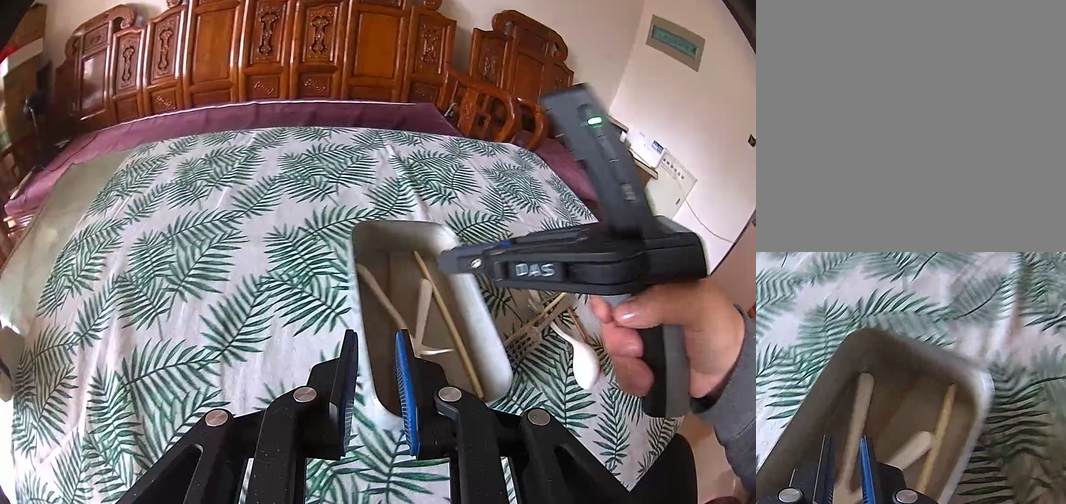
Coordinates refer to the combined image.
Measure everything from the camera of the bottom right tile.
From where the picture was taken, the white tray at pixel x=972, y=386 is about 20.9 cm away.
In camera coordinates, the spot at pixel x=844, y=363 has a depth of 21.4 cm.
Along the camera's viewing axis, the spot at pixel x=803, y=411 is 18.3 cm out.
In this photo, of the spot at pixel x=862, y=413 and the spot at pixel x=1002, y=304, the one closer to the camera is the spot at pixel x=862, y=413.
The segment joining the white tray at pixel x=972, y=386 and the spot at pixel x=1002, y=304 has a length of 13.2 cm.
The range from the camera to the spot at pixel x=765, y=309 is 30.5 cm.
